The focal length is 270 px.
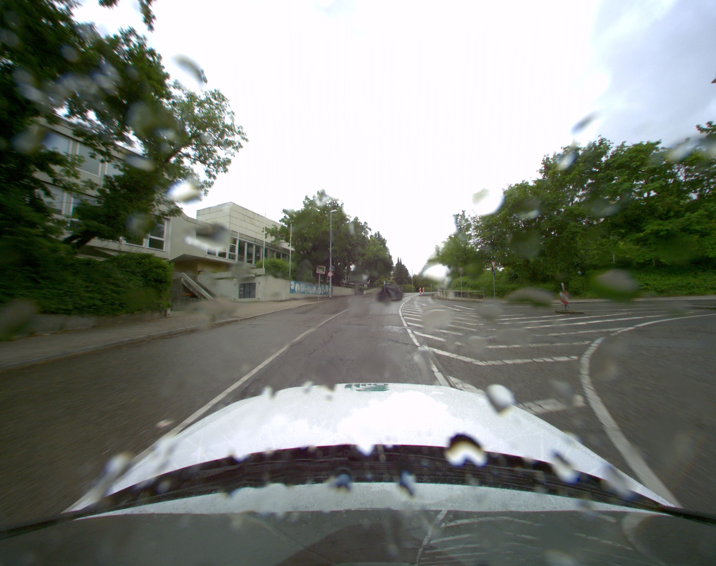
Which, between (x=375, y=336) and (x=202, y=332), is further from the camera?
(x=202, y=332)

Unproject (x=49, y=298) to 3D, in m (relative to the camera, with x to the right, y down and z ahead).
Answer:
(-9.07, 0.48, 7.75)

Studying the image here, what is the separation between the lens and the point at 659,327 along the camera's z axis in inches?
308

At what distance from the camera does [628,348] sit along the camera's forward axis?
5.73 metres

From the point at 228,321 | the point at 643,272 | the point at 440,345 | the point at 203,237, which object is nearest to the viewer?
the point at 440,345

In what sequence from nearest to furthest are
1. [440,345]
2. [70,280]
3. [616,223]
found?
1. [440,345]
2. [70,280]
3. [616,223]

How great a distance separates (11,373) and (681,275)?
32.8 m

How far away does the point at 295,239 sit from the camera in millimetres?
36966

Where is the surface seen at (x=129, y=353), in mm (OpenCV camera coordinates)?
(-5305, 1612, 6086)

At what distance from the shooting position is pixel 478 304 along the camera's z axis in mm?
20018

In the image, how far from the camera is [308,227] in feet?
110

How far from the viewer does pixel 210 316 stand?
1289cm

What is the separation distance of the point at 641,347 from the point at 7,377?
1194cm

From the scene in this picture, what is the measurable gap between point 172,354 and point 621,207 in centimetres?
3624

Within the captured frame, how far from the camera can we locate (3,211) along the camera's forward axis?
6.61 metres

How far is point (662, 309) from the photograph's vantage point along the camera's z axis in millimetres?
11157

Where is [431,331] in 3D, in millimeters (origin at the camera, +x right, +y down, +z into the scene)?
(2156, 1562, 8461)

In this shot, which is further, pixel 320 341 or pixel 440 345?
pixel 320 341

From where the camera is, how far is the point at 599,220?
79.7 feet

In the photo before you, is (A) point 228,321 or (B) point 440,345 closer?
(B) point 440,345

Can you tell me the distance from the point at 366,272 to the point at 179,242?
4111 cm

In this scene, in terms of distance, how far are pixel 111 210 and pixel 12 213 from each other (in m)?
3.86

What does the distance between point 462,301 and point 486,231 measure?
15.6 metres
